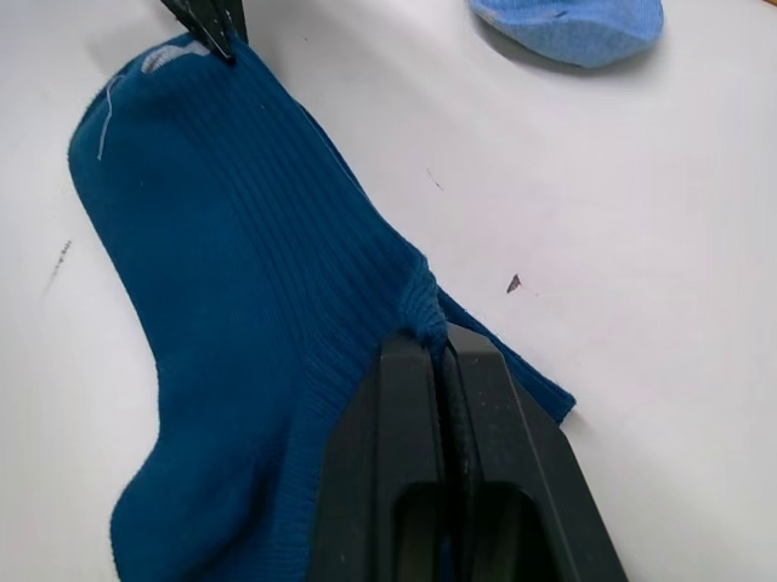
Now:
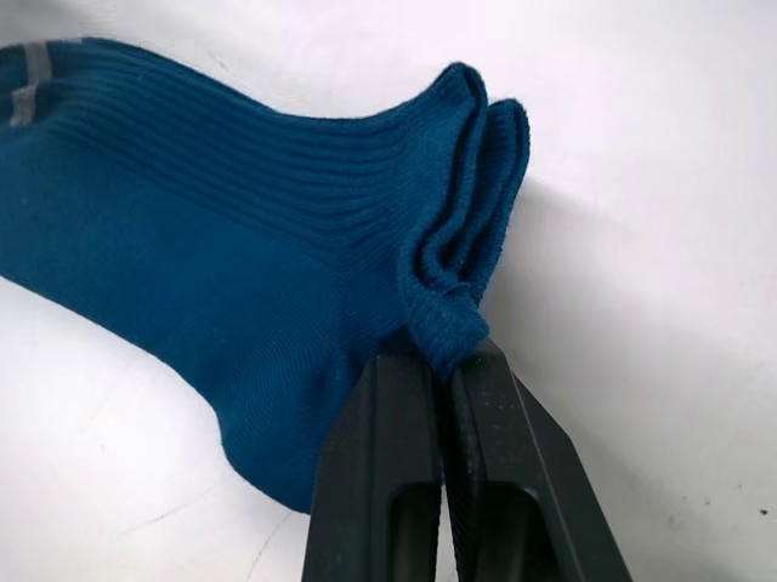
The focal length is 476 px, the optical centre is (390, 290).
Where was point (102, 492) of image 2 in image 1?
out of view
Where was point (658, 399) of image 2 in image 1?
out of view
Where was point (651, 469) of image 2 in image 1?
out of view
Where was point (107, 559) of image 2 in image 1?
out of view
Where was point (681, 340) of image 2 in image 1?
out of view
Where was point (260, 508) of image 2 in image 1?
out of view
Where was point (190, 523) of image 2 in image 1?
out of view
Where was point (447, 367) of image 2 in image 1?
on the gripper
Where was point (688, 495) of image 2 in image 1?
out of view
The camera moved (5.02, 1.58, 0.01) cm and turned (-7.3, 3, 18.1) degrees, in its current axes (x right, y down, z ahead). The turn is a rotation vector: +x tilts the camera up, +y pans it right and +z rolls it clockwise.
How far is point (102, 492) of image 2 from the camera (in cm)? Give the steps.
Same point in image 1: out of view, so can't triangulate
Depth: about 11.9 cm
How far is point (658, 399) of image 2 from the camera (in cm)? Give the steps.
Same point in image 1: out of view, so can't triangulate
Depth: about 10.9 cm
